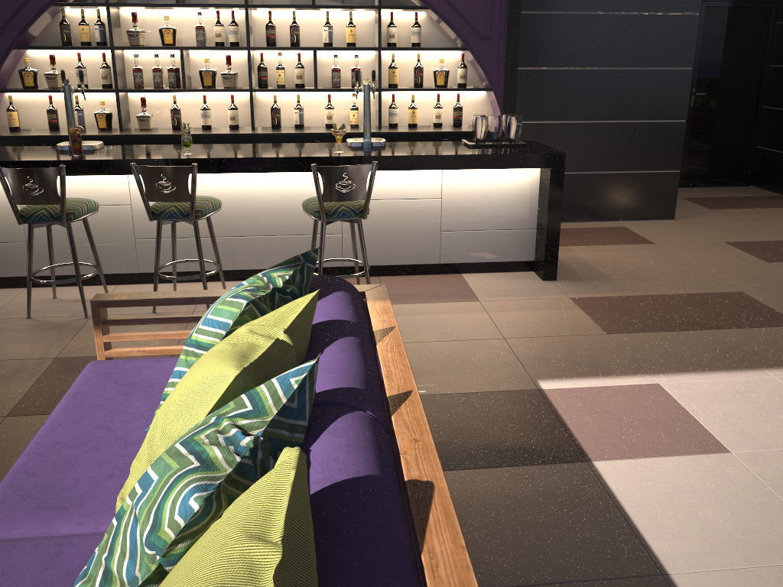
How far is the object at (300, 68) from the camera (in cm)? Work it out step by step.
Opposite edges: (299, 53), (299, 88)
Physical span ≈ 30.9 cm
Span in pixels = 88 - 53 = 35 px
Focal length ≈ 680 px
Depth = focal length × physical span / span in pixels = 680 × 30.9 / 35 = 600.3 cm
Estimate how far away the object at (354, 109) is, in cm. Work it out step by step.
Opposite edges: (354, 93), (354, 129)
Physical span ≈ 32.7 cm
Span in pixels = 129 - 93 = 36 px
Depth = focal length × physical span / span in pixels = 680 × 32.7 / 36 = 617.7 cm
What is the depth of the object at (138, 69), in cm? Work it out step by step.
Opposite edges: (136, 53), (138, 89)
Physical span ≈ 30.2 cm
Span in pixels = √((138 - 136)² + (89 - 53)²) = 36 px
Depth = focal length × physical span / span in pixels = 680 × 30.2 / 36 = 570.4 cm
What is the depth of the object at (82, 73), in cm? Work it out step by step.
Opposite edges: (77, 52), (82, 86)
Physical span ≈ 29.0 cm
Span in pixels = √((82 - 77)² + (86 - 52)²) = 34 px
Depth = focal length × physical span / span in pixels = 680 × 29.0 / 34 = 580.0 cm
